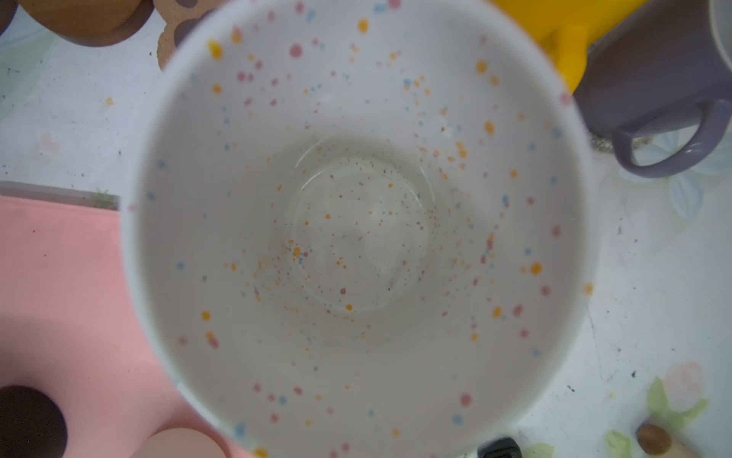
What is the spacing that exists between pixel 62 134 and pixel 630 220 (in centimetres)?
49.0

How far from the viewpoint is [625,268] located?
230 millimetres

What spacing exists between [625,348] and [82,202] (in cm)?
49.0

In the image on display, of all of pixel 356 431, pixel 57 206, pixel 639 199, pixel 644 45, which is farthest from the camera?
pixel 639 199

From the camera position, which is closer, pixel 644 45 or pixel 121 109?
pixel 644 45

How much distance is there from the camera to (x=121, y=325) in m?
0.22

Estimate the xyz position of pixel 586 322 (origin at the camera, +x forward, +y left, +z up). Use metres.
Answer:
(0.231, -0.206, -0.067)

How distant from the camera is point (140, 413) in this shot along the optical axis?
22.1cm

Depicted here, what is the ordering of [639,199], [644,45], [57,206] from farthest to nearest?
[639,199] → [57,206] → [644,45]

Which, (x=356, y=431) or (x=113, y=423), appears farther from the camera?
(x=113, y=423)

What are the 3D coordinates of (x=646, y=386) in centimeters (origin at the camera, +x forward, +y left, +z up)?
(23.6, -26.6, -12.3)

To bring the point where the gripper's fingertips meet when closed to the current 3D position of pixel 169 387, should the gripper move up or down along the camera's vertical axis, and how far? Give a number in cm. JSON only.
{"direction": "down", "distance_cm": 6.6}

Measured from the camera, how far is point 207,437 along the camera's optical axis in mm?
214

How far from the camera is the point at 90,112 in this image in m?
0.21

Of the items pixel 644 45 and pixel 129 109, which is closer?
pixel 644 45

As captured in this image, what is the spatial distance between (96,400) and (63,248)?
124 mm

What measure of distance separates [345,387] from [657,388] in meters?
0.33

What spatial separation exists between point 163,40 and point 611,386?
1.563 feet

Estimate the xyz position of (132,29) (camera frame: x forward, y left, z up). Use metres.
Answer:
(0.207, 0.181, 0.160)

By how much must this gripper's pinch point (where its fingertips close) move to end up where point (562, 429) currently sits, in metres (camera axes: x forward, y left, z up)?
(0.142, -0.191, -0.111)

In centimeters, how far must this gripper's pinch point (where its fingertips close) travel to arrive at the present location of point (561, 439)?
26.6

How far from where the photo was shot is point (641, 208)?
0.23 meters

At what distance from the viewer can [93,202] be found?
0.704 ft

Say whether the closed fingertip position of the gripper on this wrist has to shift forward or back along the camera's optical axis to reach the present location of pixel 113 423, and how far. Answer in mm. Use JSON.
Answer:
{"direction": "forward", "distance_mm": 127}

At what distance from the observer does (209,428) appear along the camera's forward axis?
0.729 feet

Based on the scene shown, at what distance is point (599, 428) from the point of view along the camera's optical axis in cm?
23.7

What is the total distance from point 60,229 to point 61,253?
0.02 meters
